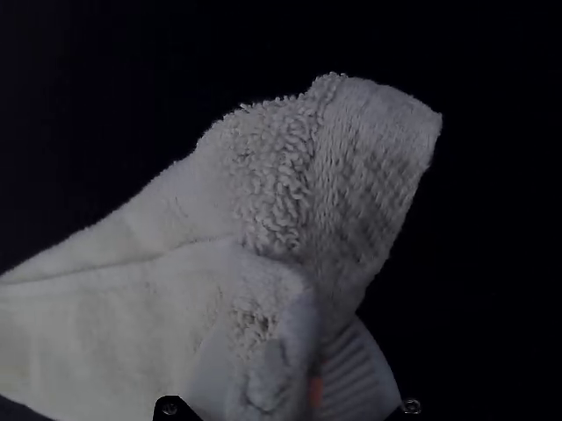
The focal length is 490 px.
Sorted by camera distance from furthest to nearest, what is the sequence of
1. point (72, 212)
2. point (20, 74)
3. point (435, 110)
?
1. point (20, 74)
2. point (72, 212)
3. point (435, 110)

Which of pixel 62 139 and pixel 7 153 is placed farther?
pixel 7 153

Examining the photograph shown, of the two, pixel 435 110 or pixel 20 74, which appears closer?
pixel 435 110

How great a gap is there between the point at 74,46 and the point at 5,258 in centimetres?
16.3

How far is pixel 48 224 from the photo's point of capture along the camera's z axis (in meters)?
0.258

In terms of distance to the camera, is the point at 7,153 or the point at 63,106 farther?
the point at 7,153

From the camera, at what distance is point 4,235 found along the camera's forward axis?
303 mm

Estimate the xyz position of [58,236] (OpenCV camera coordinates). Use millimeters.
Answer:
(-131, 10, 249)

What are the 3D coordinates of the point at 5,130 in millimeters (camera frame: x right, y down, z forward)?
(-221, -70, 314)

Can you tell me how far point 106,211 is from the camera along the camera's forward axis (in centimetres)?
22.1

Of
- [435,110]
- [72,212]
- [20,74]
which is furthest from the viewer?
[20,74]

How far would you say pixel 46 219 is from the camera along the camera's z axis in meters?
0.259

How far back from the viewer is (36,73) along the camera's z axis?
285mm

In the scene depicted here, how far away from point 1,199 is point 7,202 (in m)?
0.015

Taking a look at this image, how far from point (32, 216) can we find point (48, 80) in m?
0.090

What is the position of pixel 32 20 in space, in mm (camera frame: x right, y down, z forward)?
(-204, -159, 304)

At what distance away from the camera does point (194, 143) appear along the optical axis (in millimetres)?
187

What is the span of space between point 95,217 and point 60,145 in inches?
2.44

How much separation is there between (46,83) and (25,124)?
0.037 meters

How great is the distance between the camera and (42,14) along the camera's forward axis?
0.958 feet

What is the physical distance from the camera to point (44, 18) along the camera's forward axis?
0.288m

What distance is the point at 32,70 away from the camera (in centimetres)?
29.0
